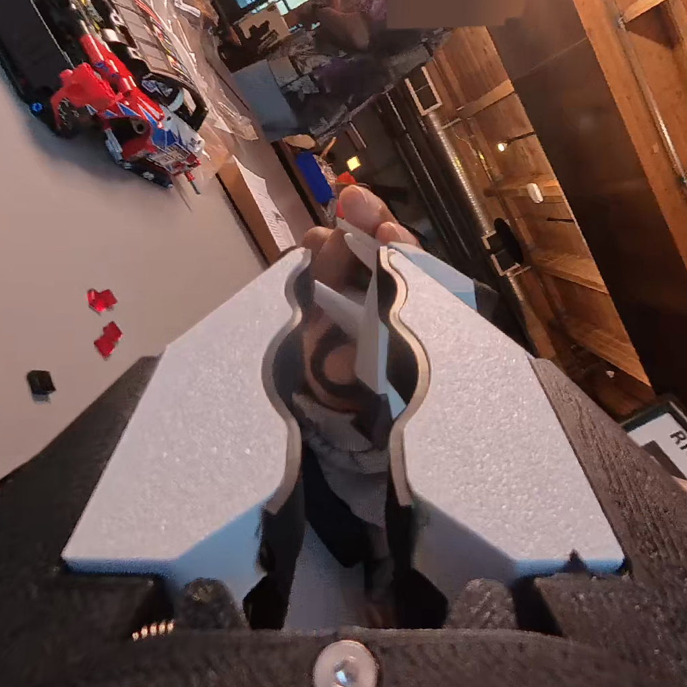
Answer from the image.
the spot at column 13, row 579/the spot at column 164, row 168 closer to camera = the spot at column 13, row 579
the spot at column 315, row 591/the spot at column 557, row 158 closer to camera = the spot at column 315, row 591
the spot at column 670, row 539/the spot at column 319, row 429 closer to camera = the spot at column 670, row 539
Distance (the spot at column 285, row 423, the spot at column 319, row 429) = 26.2 centimetres
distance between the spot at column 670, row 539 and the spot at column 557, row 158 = 484.3 centimetres
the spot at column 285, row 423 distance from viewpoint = 8.3 centimetres
